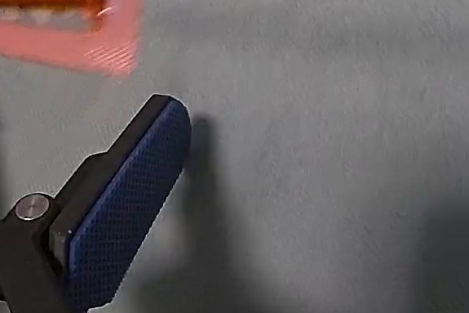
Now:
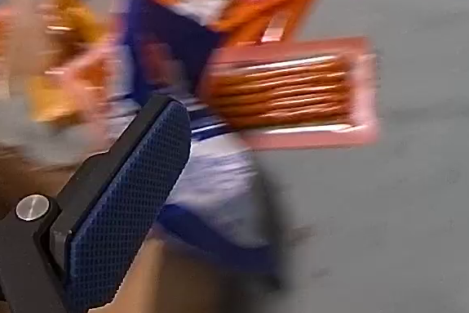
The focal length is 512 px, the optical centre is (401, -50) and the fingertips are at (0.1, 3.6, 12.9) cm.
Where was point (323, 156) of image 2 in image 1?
[42, 87]
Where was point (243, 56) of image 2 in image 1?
out of view
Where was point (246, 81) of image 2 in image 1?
out of view
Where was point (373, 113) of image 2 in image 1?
[129, 8]
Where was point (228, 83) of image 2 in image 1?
out of view
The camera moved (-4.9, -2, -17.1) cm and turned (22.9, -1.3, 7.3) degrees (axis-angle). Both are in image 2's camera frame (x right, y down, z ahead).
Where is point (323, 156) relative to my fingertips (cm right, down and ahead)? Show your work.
Same point in image 1: (42, 87)
Lens distortion: too large to triangulate
Depth ≈ 25.9 cm
Right of the camera ≈ -4.2 cm
Down from the camera ≈ 11.1 cm
Offset = (right, down, depth) − fingertips = (-4.2, 11.1, 25.9) − (0.1, 3.6, 12.9) = (-4.3, 7.5, 13.0) cm
Is that point where the fingertips would close? no
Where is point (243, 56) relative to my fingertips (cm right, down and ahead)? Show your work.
Same point in image 1: out of view, so can't triangulate
Depth ≈ 30.1 cm
Right of the camera ≈ -9.7 cm
Down from the camera ≈ 6.5 cm
Offset = (right, down, depth) − fingertips = (-9.7, 6.5, 30.1) − (0.1, 3.6, 12.9) = (-9.8, 2.9, 17.2) cm
Is that point where the fingertips would close? no
